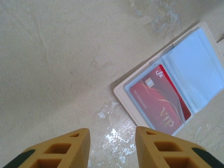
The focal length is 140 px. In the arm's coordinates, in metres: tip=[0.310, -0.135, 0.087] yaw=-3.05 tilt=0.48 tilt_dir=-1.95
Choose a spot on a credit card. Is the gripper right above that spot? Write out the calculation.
Credit card: pixel (159, 99)
Where the gripper would land: (97, 109)
Gap right in the picture ≈ 0.076 m
Gap up in the picture ≈ 0.011 m
Picture right, in the arm's axes = (cos(yaw), sin(yaw)) = (cos(-3.05), sin(-3.05)) = (-0.996, -0.091)
Picture up, in the arm's axes = (-sin(yaw), cos(yaw)) = (0.091, -0.996)
Move = gap right × picture right + gap up × picture up = 0.076 × (-0.996, -0.091) + 0.011 × (0.091, -0.996) = (-0.075, -0.018) m
Goal = tip + move = (0.310, -0.135) + (-0.075, -0.018) = (0.235, -0.153) m
Length of the move = √((-0.075)² + (-0.018)²) = 0.077 m
Lined up (within 0.02 m)? 0.077 ≥ 0.02, so no
